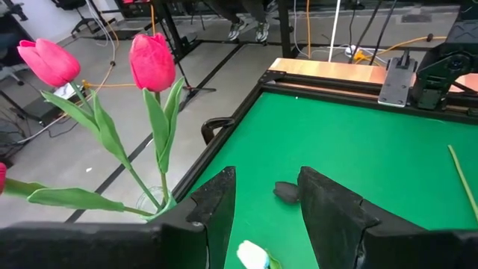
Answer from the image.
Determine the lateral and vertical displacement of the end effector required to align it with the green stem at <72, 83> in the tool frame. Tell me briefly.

It's 19.1 cm to the left and 2.2 cm up.

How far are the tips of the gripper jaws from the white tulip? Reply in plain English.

Straight-line range from the fingertips to the white tulip: 28.3 cm.

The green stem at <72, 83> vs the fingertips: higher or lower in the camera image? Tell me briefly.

The green stem at <72, 83> is higher in the camera image.

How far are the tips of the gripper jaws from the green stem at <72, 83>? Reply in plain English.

Straight-line range from the fingertips to the green stem at <72, 83>: 25.2 cm.

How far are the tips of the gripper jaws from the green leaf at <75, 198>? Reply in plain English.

Straight-line range from the fingertips to the green leaf at <75, 198>: 18.9 cm.

